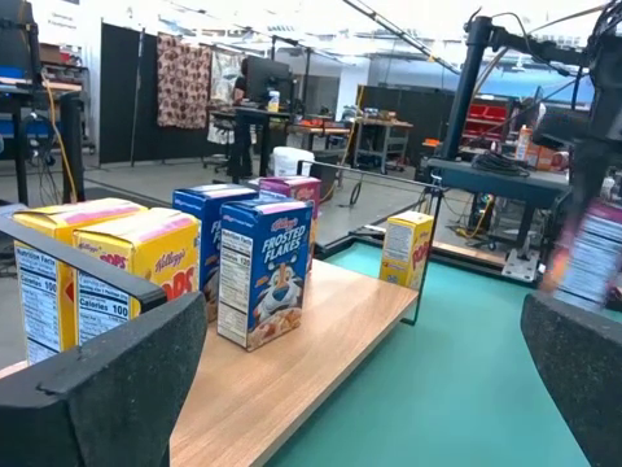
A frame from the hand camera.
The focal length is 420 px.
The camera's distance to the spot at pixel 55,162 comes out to 332.2 cm.
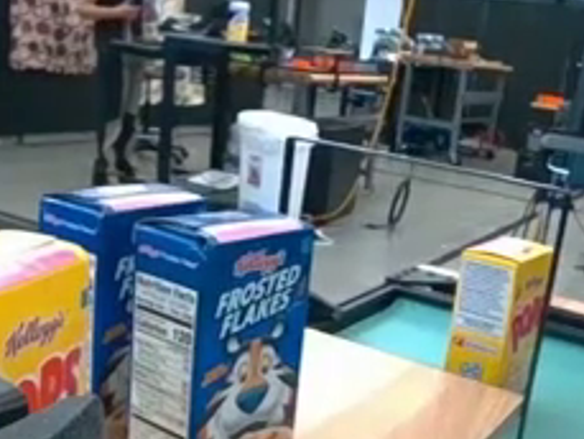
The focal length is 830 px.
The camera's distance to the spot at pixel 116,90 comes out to 386.8 cm.
